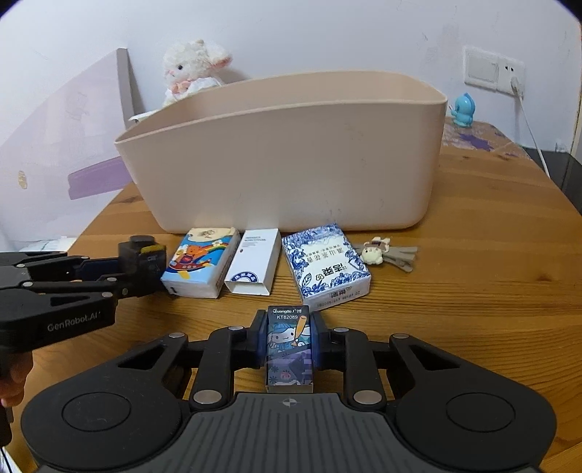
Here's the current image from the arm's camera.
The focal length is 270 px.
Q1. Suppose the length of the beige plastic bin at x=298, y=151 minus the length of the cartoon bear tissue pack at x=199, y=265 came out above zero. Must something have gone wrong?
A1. no

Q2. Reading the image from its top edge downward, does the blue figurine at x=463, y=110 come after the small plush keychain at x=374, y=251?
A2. no

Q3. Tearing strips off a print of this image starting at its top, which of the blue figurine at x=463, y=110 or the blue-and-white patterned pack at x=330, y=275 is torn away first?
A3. the blue figurine

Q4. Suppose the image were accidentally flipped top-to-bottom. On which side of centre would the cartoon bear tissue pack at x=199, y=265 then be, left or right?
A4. left

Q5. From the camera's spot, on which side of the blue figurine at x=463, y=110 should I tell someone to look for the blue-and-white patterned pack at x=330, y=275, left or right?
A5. left

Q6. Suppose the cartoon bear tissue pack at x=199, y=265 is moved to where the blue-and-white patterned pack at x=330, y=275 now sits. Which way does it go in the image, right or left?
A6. right

